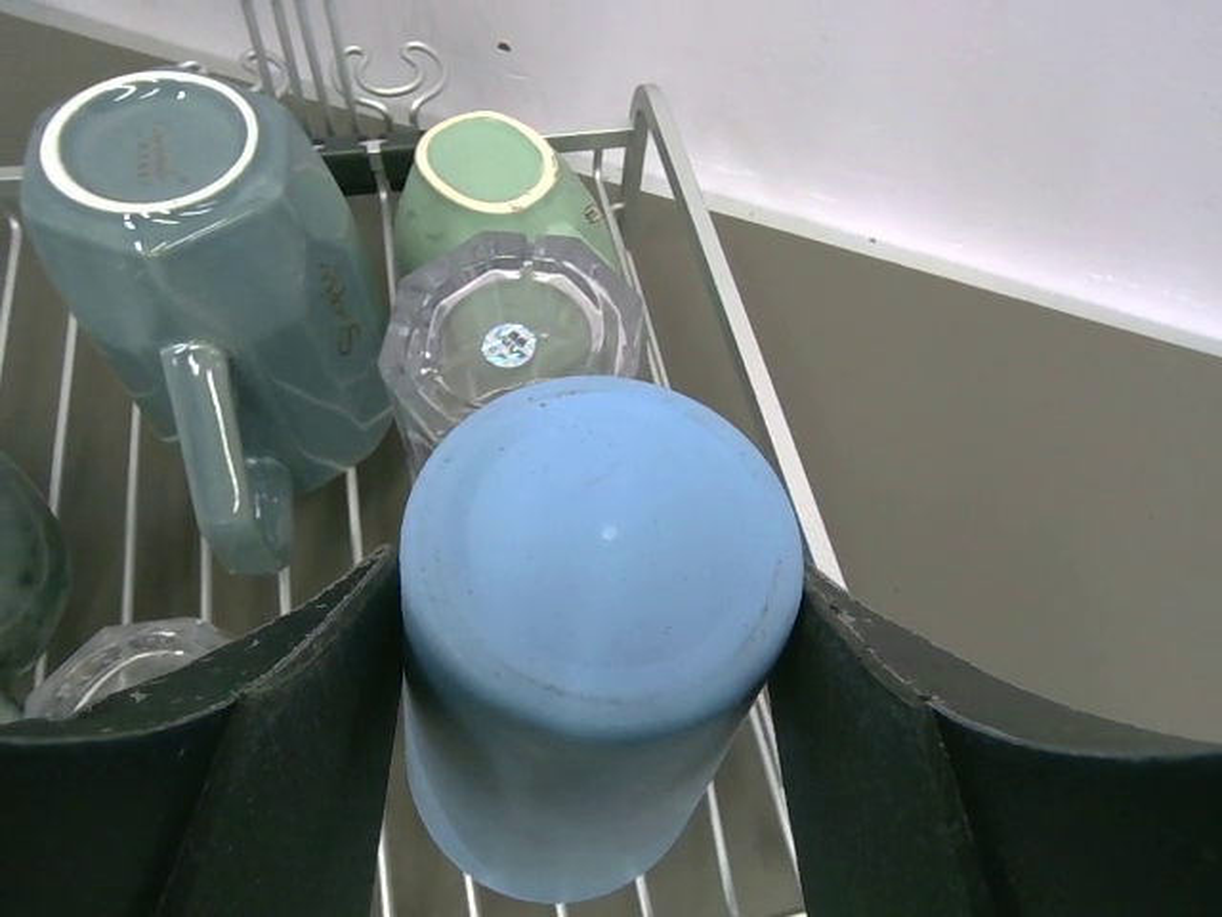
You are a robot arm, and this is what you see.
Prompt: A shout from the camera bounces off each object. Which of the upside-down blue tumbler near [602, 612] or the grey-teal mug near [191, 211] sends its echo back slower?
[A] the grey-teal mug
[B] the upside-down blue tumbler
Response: A

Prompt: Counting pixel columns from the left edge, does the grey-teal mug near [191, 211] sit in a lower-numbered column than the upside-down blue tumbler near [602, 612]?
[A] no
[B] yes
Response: B

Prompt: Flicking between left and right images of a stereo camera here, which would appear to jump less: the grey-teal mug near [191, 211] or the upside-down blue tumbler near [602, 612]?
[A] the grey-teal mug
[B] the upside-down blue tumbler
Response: A

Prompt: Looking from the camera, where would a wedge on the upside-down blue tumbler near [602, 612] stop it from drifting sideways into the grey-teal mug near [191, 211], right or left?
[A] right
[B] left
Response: B

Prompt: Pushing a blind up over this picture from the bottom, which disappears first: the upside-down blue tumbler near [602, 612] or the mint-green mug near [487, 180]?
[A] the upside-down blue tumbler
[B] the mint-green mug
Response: A

